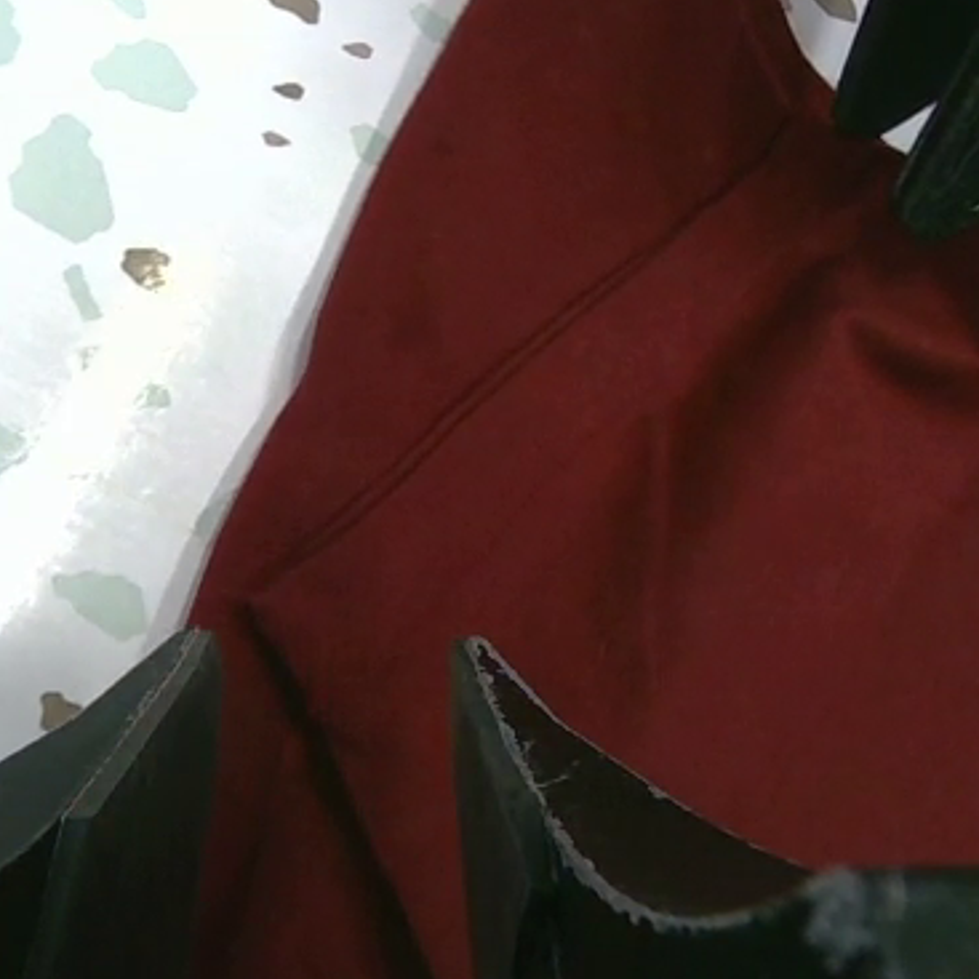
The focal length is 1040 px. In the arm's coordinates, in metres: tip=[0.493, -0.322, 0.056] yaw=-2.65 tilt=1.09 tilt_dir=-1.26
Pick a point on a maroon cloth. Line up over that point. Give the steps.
Maroon cloth: pixel (836, 508)
Going straight down, the gripper lands at: (269, 666)
Gap right in the image ≈ 0.124 m
Gap up in the image ≈ 0.035 m
Image right, in the arm's axes = (cos(yaw), sin(yaw)) = (cos(-2.65), sin(-2.65)) = (-0.882, -0.472)
Image up, in the arm's axes = (-sin(yaw), cos(yaw)) = (0.472, -0.882)
Move = gap right × image right + gap up × image up = 0.124 × (-0.882, -0.472) + 0.035 × (0.472, -0.882) = (-0.093, -0.089) m
New position = tip + move = (0.493, -0.322) + (-0.093, -0.089) = (0.400, -0.411) m
Distance to move = √((-0.093)² + (-0.089)²) = 0.129 m
Lined up before moving (within 0.02 m)? 0.129 ≥ 0.02, so no
